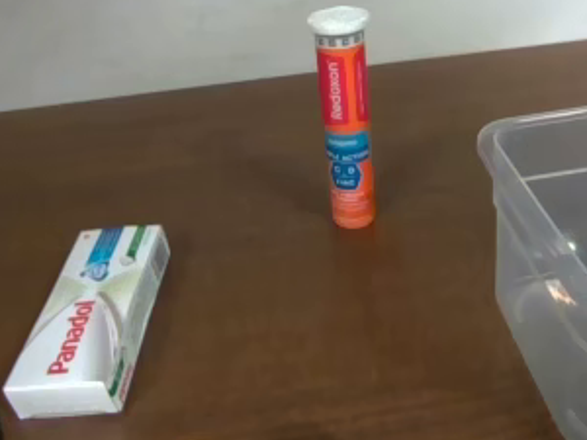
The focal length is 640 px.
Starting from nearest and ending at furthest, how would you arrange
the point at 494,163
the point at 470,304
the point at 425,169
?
the point at 494,163
the point at 470,304
the point at 425,169

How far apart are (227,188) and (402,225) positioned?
0.134 meters

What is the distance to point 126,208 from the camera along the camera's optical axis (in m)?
0.458

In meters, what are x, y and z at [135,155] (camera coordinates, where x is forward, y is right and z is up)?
(0.519, -0.128, 0.053)

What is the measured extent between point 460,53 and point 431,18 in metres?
0.048

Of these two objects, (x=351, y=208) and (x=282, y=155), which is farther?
(x=282, y=155)

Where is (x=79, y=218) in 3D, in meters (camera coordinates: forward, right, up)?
(0.456, -0.152, 0.002)

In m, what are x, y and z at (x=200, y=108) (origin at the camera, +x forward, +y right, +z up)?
(0.577, -0.084, 0.102)

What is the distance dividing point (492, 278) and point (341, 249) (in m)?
0.091

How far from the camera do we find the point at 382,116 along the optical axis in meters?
0.527

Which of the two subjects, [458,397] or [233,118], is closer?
[458,397]

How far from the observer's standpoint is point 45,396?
0.302 m

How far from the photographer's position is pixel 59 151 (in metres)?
0.541

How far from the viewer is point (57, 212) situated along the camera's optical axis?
463 mm

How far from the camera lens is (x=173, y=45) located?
1.954ft

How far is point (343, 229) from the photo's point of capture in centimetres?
40.9

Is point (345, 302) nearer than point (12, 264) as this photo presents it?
Yes

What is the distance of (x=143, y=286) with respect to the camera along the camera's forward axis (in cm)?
35.8

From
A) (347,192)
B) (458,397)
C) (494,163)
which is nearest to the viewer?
(494,163)

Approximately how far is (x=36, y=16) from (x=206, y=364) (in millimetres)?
405

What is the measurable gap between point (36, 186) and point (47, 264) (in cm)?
10.9

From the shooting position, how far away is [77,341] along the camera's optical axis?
318mm

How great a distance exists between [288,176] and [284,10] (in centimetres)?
19.9
